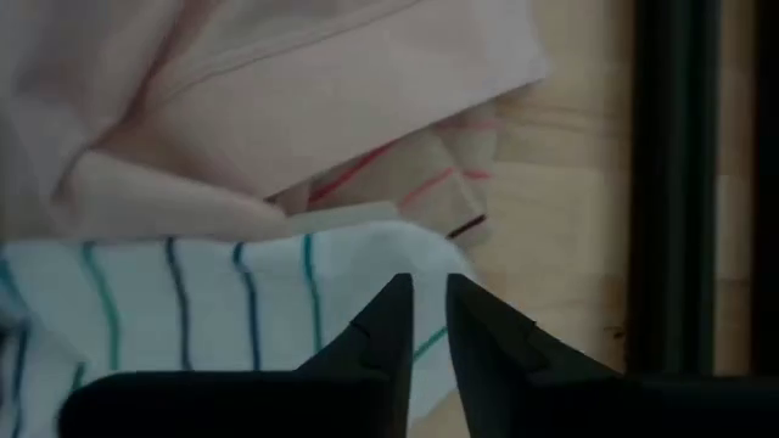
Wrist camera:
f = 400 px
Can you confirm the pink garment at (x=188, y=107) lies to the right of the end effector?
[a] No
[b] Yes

[a] No

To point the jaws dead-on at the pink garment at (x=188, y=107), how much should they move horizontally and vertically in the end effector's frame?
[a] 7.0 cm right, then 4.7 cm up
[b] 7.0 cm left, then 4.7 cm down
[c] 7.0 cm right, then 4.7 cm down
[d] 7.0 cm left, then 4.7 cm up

[d] 7.0 cm left, then 4.7 cm up

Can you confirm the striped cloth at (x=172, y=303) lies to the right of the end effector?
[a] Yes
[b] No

[b] No

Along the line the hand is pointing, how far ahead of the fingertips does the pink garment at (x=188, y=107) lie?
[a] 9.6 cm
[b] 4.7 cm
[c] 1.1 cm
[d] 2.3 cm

[d] 2.3 cm

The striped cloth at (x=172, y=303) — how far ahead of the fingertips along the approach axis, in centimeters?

1.2 cm

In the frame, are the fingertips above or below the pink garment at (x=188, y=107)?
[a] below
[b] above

[a] below

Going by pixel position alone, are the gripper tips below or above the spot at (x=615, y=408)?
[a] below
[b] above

[b] above

